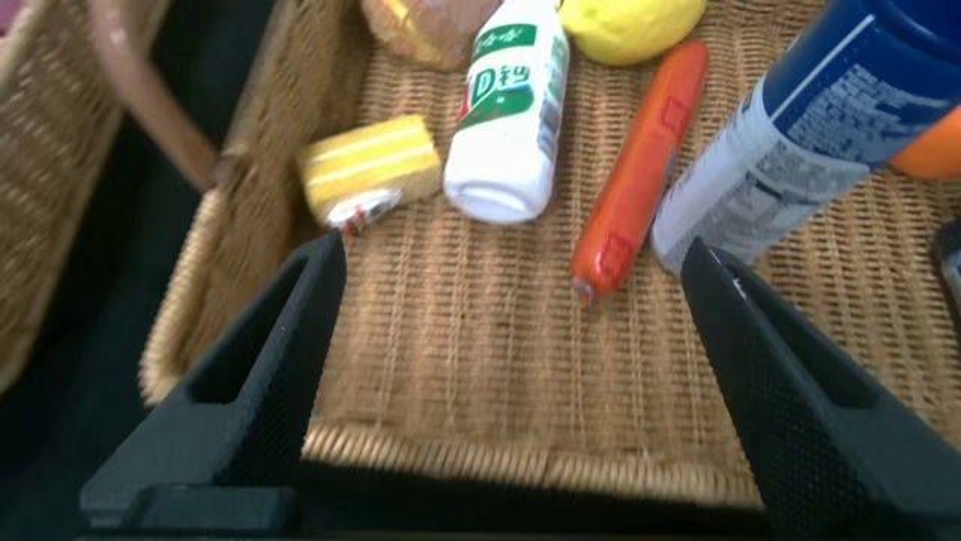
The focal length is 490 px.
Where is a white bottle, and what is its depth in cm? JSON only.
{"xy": [508, 113], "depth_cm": 22.2}
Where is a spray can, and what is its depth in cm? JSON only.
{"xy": [796, 143], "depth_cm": 15.5}
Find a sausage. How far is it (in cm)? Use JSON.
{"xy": [638, 164], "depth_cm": 23.7}
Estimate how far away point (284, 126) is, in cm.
22.4
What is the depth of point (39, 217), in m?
0.222
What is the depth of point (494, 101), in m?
0.227
